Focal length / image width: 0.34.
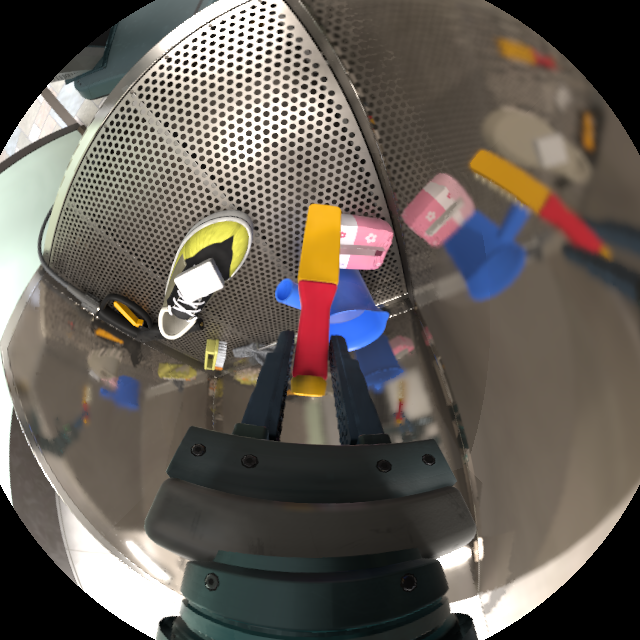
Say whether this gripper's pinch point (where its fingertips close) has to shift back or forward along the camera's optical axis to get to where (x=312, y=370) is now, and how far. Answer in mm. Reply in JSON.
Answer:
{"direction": "back", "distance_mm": 29}

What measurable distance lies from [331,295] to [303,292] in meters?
0.021

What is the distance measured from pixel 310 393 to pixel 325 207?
16.6 centimetres

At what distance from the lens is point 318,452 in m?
0.053

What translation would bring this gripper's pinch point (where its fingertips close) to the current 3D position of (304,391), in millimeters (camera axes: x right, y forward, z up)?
(-3, -37, -27)

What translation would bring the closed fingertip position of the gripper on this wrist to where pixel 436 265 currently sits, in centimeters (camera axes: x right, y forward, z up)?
(13.9, 5.1, 8.0)

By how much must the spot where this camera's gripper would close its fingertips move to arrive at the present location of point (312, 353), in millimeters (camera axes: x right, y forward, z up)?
(1, -25, -5)

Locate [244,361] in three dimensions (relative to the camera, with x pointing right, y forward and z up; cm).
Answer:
(-24.3, 66.0, -13.3)

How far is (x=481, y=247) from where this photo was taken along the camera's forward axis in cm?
10.8

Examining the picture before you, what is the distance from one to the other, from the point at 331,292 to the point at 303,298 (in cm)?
2.1

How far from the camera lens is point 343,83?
13.8cm

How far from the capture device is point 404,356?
46.1cm

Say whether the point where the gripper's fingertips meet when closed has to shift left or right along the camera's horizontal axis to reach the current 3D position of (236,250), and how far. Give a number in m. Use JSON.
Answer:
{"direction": "left", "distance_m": 0.112}

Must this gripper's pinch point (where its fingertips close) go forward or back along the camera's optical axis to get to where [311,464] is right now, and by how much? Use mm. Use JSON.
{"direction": "back", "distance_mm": 118}

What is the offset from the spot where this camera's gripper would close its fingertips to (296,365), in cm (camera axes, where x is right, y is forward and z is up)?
(-0.9, -2.8, -1.2)

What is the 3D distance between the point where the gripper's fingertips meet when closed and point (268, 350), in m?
0.468

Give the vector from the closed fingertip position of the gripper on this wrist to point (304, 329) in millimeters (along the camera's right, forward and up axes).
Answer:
(-4, -20, 11)

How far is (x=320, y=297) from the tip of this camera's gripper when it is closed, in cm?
3.6

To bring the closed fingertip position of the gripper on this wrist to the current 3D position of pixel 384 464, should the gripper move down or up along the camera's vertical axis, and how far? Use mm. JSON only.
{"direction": "down", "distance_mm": 23}

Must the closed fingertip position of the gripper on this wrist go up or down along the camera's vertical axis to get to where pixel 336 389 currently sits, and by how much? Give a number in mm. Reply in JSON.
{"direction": "down", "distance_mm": 19}
